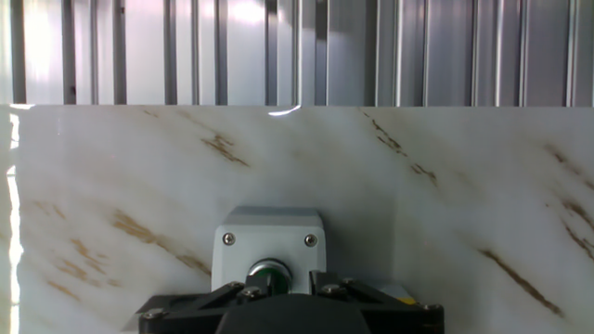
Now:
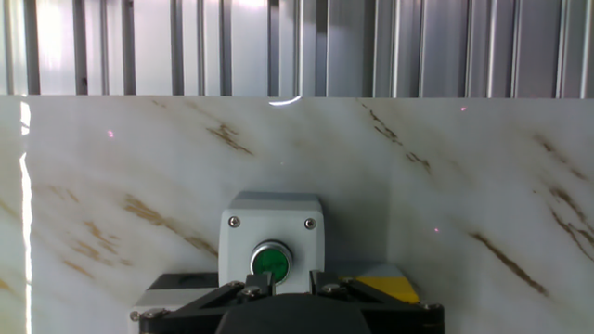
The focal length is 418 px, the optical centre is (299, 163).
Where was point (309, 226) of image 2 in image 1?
[309, 243]
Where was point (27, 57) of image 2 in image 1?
[12, 64]
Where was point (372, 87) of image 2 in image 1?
[374, 97]
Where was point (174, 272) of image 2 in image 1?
[164, 293]
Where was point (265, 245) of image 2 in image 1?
[262, 264]
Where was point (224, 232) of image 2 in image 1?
[217, 250]
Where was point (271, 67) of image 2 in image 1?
[269, 75]
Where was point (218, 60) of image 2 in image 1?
[213, 68]
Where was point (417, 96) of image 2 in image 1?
[421, 104]
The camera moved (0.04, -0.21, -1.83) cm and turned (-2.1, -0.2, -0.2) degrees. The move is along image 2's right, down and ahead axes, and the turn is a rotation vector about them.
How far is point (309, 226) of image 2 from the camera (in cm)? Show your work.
Same point in image 1: (309, 243)
Lens distortion: small
Corrected for the turn = (309, 243) rotated by (2.1, 0.2, 0.2) degrees = (310, 227)
Parallax in x = 310 − 309 = 1 px, too small to triangulate
Depth ≈ 28.9 cm
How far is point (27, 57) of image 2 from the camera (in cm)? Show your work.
Same point in image 1: (12, 64)
Lens distortion: small
Corrected for the turn = (12, 64) rotated by (2.1, 0.2, 0.2) degrees = (12, 47)
Parallax in x = 12 − 27 = -15 px
Pixels from centre = 12 − 299 = -287 px
Depth = (focal length × move right − pixels from centre × move ahead) ÷ parallax = (418 × 0.04 − (-287) × (-1.83)) ÷ (-15) = (16.72 − 525.21) ÷ (-15) = -508.49 ÷ (-15) = 33.9 cm
